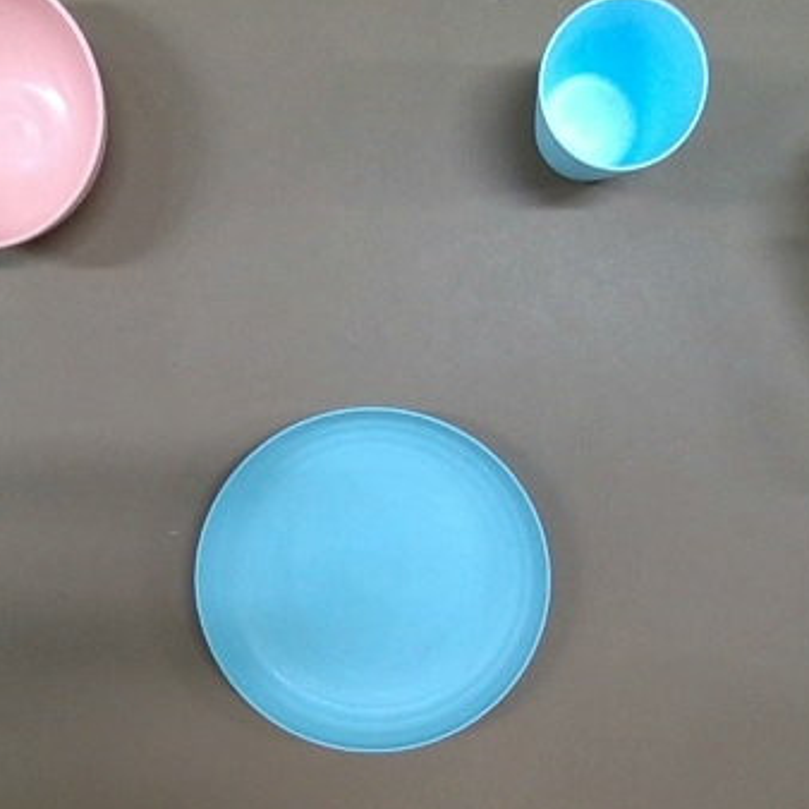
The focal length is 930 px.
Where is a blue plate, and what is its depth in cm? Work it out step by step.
Position in the image: (374, 582)
Opposite edges: (195, 580), (551, 580)
Size in pixels = 551 - 195 = 356 px
Actual size ≈ 20.5 cm
Depth = focal length × actual size / size in pixels = 930 × 20.5 / 356 = 53.6 cm
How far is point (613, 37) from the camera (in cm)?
45.2
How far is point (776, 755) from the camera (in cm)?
56.0
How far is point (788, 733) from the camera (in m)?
0.557
